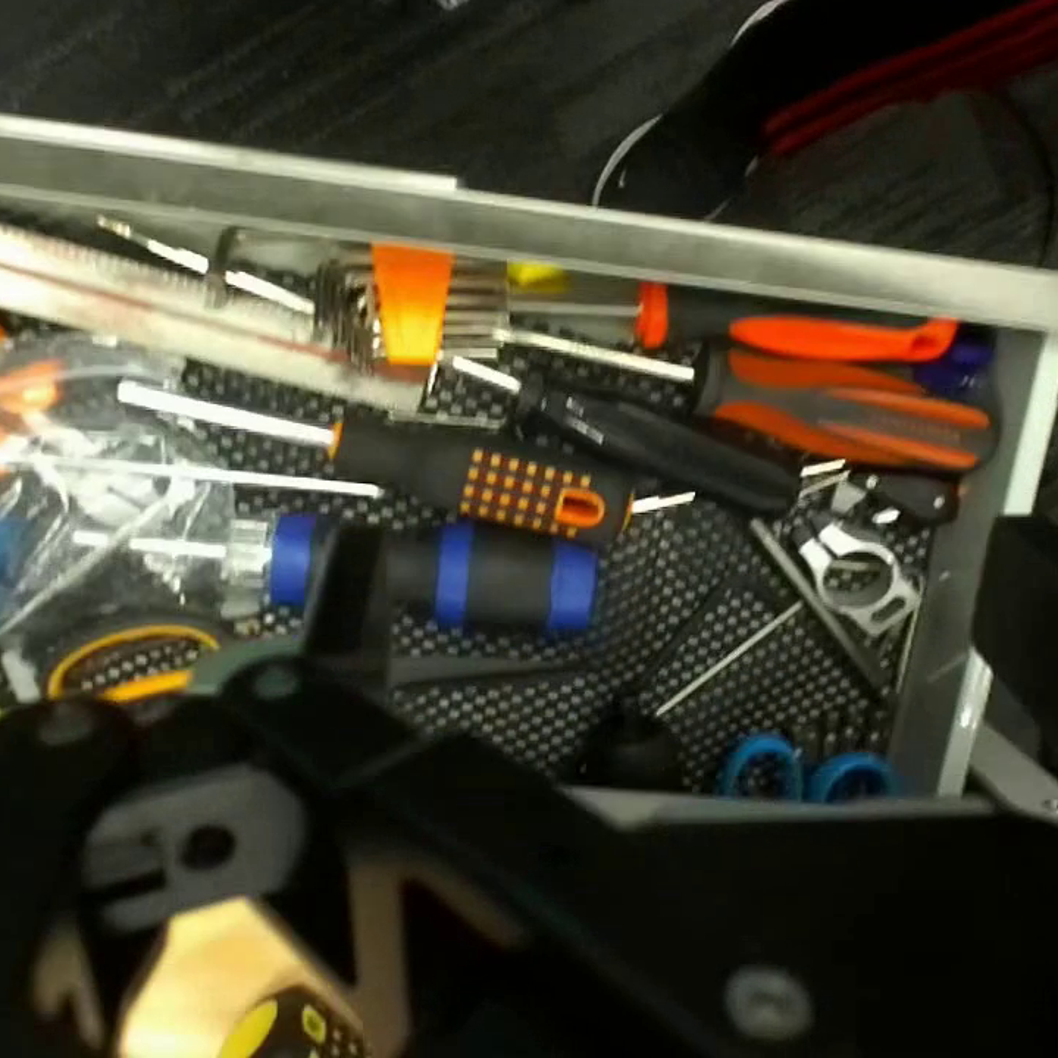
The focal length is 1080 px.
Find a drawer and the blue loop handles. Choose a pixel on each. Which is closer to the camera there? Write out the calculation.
Drawer: pixel (763, 262), depth ≈ 34.5 cm
Blue loop handles: pixel (855, 763), depth ≈ 40.5 cm
Compare the depths: 34.5 < 40.5
Closer to the camera: drawer
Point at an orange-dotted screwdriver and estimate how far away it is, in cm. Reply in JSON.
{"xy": [484, 478], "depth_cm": 37.4}
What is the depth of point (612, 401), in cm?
37.5
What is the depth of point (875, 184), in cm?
118.2
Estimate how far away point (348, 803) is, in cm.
9.3
